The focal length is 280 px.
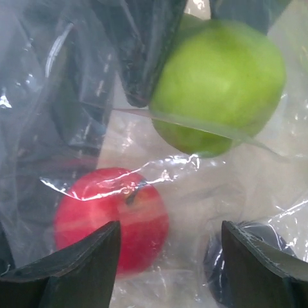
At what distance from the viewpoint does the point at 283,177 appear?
22.9cm

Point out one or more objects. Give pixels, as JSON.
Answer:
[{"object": "pear", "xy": [219, 80]}, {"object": "apple", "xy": [112, 215]}]

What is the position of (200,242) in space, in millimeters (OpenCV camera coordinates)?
(37, 70, 217)

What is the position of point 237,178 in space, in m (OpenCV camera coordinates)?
(0.071, 0.021, 0.231)

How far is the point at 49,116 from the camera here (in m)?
0.27

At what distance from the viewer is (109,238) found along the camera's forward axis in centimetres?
11.8

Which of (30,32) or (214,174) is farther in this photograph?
(30,32)

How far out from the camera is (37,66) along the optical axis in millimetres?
283

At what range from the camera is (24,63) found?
289mm

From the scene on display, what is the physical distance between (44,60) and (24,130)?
0.07m

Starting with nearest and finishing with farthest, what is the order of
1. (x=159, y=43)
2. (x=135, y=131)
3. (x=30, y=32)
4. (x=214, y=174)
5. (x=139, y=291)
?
(x=159, y=43) → (x=139, y=291) → (x=214, y=174) → (x=135, y=131) → (x=30, y=32)

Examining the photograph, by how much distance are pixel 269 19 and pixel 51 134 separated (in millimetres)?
202

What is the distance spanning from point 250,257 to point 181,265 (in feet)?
0.45

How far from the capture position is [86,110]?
266mm

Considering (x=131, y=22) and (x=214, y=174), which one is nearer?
(x=131, y=22)

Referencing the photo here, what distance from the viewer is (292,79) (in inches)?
9.94

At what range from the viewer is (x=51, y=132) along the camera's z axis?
10.32 inches
